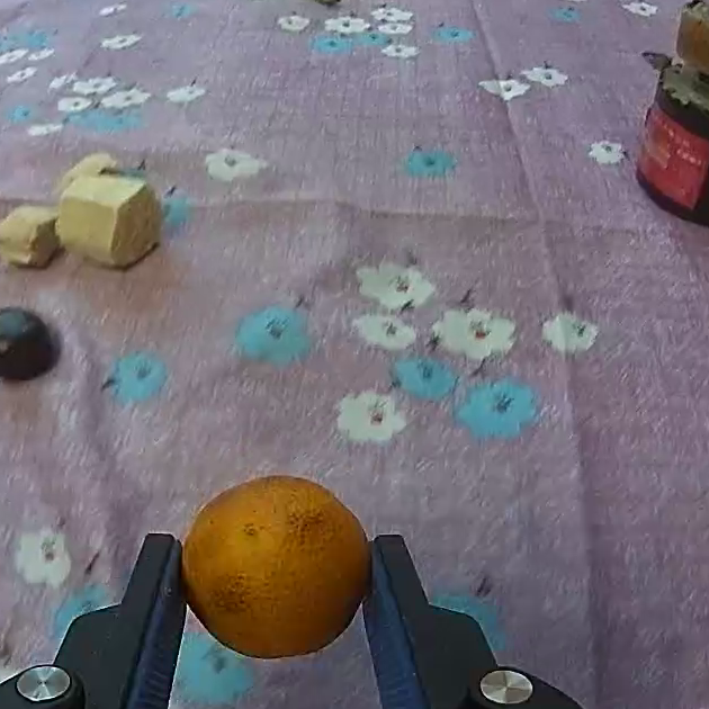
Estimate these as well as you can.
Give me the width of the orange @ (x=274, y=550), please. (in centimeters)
3.0 cm
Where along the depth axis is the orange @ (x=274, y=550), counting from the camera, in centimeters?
10.1 cm
